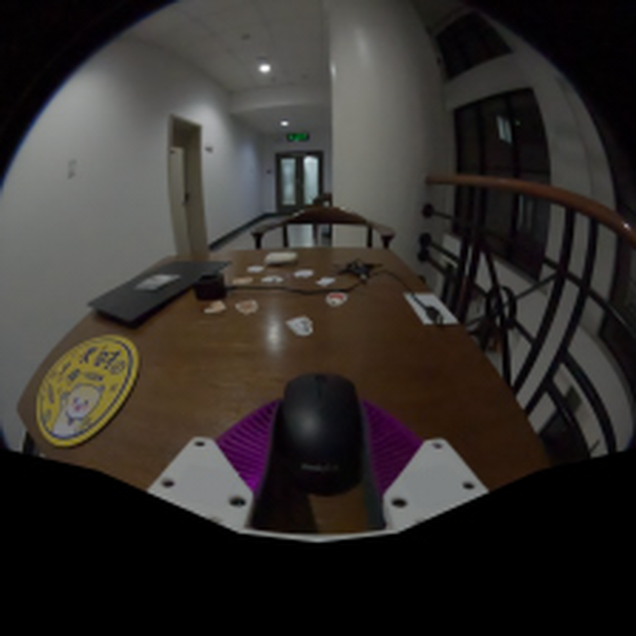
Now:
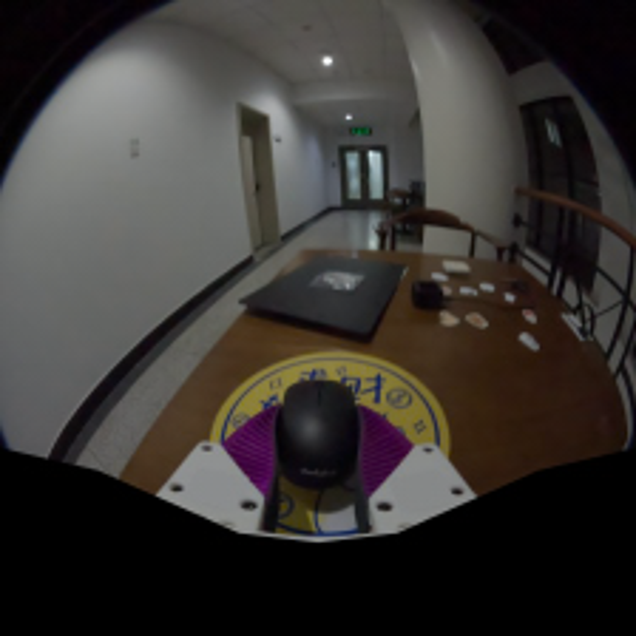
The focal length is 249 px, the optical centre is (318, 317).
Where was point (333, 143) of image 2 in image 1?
[270, 150]
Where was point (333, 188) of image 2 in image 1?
[268, 195]
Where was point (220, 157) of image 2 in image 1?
[147, 171]
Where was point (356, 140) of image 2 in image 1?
[293, 146]
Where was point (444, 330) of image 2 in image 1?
[200, 317]
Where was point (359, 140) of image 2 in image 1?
[296, 146]
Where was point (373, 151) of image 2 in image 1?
[309, 157]
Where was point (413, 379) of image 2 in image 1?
[136, 356]
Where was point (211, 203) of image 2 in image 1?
[137, 216]
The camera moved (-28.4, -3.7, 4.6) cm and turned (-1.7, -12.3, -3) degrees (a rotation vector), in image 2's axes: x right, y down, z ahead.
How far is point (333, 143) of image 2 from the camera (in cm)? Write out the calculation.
In image 1: (270, 150)
Lens distortion: too large to triangulate
Depth by eye ≈ 564.5 cm
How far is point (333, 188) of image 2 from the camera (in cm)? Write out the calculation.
In image 1: (268, 195)
Lens distortion: too large to triangulate
Depth by eye ≈ 638.5 cm
